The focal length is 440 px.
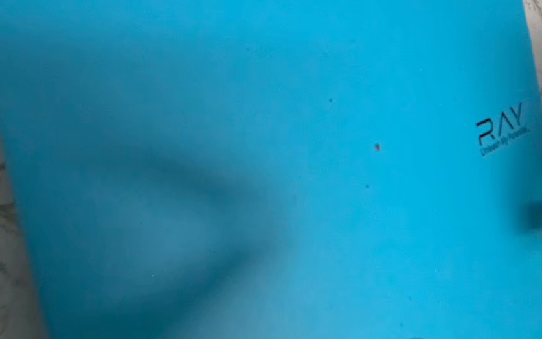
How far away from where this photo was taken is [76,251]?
9.7 cm

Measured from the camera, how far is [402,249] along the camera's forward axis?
165mm

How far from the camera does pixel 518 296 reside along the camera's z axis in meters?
0.213

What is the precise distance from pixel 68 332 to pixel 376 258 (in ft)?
0.328

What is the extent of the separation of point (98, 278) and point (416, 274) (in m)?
0.114

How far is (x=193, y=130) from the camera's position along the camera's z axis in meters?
0.114

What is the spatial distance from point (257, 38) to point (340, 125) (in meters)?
0.040

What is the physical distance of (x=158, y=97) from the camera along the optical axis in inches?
4.24

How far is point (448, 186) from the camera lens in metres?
0.182

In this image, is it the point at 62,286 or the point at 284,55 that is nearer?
the point at 62,286

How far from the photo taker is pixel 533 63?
0.742 ft

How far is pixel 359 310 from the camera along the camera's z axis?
15.3cm

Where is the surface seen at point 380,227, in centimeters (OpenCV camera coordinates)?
(3.4, 1.7, 15.8)

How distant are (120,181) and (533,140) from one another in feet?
0.641

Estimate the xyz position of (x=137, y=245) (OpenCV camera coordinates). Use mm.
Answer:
(-33, 18, 106)

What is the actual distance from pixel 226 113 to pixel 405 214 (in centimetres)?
7.9

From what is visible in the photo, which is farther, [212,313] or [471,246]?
[471,246]

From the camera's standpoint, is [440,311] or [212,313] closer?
[212,313]

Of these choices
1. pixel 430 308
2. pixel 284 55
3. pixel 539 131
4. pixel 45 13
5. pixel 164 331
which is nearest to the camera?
pixel 45 13

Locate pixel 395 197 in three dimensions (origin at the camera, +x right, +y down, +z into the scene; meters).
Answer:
(0.040, 0.008, 0.163)

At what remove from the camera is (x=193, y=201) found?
115 millimetres

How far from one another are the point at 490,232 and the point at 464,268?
0.072ft

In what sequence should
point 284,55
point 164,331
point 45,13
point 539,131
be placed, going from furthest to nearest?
point 539,131 → point 284,55 → point 164,331 → point 45,13
